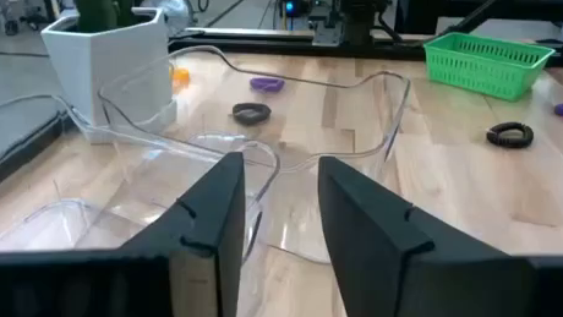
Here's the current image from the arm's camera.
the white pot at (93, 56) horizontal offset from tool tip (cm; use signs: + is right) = -18.3
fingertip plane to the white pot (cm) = 32.6
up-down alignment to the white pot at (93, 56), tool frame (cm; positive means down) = 4.5
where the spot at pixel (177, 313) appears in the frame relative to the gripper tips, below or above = below
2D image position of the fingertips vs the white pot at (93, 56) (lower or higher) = lower
